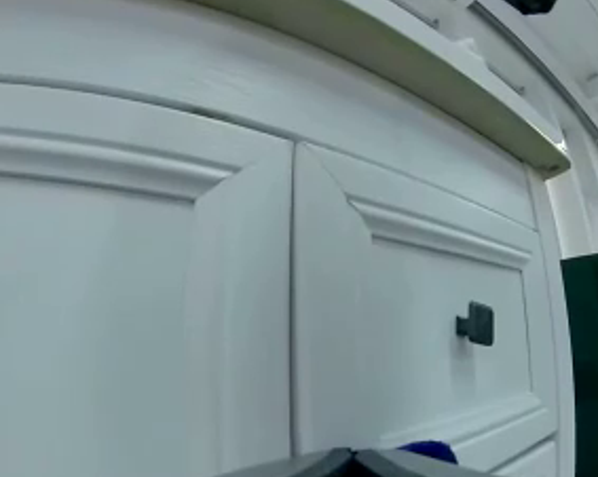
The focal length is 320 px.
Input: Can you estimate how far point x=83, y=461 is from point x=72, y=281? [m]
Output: ~0.077 m
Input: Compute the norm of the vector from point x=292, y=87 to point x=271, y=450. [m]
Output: ~0.215 m
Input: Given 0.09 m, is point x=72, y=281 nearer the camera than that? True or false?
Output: False
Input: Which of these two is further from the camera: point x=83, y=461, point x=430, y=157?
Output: Point x=430, y=157
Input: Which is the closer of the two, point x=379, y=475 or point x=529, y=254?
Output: Point x=379, y=475
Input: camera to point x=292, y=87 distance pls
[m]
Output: ~0.209 m
